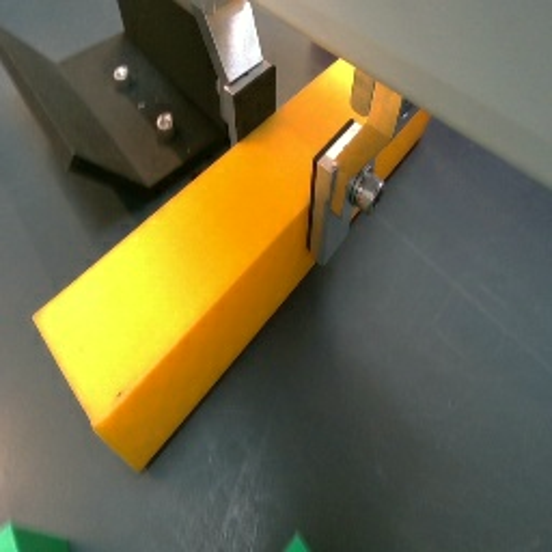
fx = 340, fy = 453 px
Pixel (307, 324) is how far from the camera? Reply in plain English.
The image puts pixel (307, 324) at a depth of 15 cm.
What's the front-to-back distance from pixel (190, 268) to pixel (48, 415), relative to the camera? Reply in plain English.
The range offset of pixel (48, 415) beyond pixel (190, 268) is 2 cm.
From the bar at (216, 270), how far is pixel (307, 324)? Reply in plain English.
distance from the bar at (216, 270) to pixel (307, 324) is roughly 5 cm
